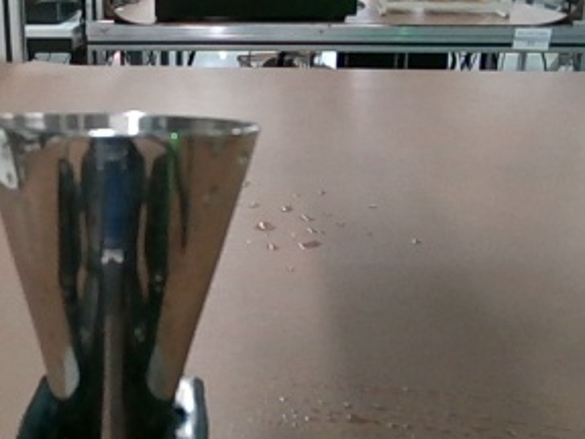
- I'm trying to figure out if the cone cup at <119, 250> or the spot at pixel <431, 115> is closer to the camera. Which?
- The cone cup at <119, 250>
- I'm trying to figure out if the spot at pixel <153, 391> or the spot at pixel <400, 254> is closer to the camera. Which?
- The spot at pixel <153, 391>
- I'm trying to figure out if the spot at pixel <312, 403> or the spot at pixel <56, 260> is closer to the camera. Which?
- The spot at pixel <56, 260>
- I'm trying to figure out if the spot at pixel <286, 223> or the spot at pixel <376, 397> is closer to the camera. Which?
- The spot at pixel <376, 397>
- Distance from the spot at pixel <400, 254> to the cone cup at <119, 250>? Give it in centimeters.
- About 48.3 centimeters
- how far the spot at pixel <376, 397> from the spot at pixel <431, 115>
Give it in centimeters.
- About 63.3 centimeters
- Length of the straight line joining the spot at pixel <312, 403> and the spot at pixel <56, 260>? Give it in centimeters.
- About 30.5 centimeters
